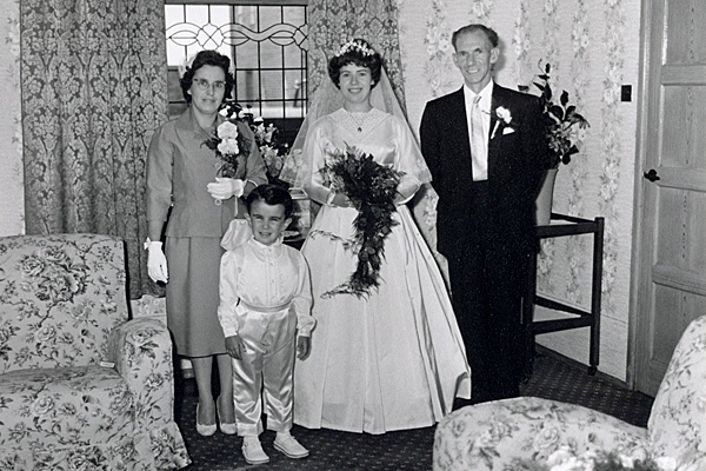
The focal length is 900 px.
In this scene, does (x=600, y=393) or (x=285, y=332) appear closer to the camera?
(x=285, y=332)

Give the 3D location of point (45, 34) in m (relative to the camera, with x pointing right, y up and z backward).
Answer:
(-1.51, 0.98, -4.43)

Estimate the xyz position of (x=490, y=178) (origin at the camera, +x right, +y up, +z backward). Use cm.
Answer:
(62, 26, -407)

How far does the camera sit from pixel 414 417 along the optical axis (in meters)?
4.02

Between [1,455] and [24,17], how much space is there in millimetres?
2231

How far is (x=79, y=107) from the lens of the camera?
4516mm

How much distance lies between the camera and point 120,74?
455cm

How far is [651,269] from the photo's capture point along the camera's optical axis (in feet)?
15.0

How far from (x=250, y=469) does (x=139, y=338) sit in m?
0.70

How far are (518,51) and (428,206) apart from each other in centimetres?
111

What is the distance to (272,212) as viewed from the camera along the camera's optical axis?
3.59m

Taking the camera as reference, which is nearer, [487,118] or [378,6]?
[487,118]

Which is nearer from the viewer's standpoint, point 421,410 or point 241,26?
point 421,410

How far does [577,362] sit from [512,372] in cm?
105

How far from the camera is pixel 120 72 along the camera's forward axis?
4.55 m

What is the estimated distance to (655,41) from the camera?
441 centimetres

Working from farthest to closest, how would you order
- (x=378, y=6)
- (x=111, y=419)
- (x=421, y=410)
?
(x=378, y=6)
(x=421, y=410)
(x=111, y=419)

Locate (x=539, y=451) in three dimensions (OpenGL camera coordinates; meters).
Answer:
(0.49, -0.57, -2.36)

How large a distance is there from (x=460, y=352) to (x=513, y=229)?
617 mm

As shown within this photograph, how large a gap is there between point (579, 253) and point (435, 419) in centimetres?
162

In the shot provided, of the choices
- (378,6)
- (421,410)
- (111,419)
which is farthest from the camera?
(378,6)

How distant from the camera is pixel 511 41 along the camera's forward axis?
18.3 feet

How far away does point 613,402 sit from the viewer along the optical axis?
14.8ft
